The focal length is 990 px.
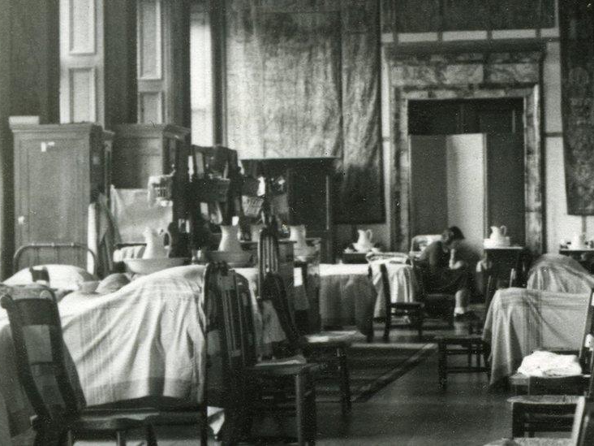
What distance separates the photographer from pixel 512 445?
2.62 metres

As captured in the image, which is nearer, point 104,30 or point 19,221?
point 19,221

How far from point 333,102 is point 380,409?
994 cm

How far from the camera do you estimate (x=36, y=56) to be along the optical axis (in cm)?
903

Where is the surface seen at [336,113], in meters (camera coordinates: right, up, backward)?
(0.63, 1.76, -15.85)

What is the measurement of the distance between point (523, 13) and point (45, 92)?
8823mm

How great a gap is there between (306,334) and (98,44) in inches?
194

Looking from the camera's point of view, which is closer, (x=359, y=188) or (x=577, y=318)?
(x=577, y=318)

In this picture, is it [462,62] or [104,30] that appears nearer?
[104,30]

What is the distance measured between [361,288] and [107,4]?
4.09 meters

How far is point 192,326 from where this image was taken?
4.99m

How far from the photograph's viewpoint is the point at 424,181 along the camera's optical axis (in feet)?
51.8

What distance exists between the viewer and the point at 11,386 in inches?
145

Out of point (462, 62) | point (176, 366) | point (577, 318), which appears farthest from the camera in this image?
point (462, 62)

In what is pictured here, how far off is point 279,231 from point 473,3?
8.56 m

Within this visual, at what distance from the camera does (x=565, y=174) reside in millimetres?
15203

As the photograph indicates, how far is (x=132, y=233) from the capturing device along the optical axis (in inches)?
367

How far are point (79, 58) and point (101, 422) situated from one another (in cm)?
777

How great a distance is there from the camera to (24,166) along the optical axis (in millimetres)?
8638

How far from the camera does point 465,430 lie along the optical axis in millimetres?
5637

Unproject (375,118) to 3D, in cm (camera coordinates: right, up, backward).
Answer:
(125, 168, -1575)

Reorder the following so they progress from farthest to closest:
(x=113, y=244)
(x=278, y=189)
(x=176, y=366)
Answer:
(x=278, y=189) → (x=113, y=244) → (x=176, y=366)

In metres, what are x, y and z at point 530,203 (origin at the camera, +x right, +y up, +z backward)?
(3.66, 0.31, -15.37)
